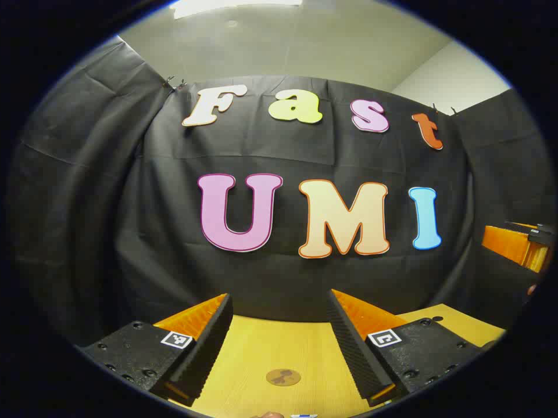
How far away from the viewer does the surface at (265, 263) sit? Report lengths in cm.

approx. 61.1 centimeters

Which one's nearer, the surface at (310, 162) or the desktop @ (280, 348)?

the desktop @ (280, 348)

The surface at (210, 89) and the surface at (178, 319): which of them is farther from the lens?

the surface at (210, 89)

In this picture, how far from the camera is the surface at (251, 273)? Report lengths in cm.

approx. 61.0 centimeters

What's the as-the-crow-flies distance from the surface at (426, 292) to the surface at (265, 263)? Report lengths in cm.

approx. 73.4 centimeters

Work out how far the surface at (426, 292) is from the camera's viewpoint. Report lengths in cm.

approx. 54.4 centimeters

